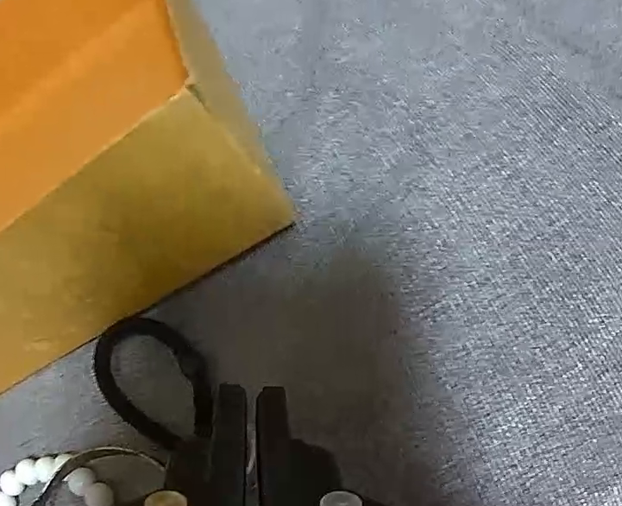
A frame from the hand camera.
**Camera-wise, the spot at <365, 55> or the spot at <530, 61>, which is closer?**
spot at <530, 61>

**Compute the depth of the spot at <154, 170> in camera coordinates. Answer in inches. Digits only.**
4.9

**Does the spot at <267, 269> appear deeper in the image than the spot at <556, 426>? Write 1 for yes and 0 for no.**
1

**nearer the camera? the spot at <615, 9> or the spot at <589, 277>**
spot at <589, 277>

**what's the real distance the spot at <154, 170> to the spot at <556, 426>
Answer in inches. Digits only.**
4.7

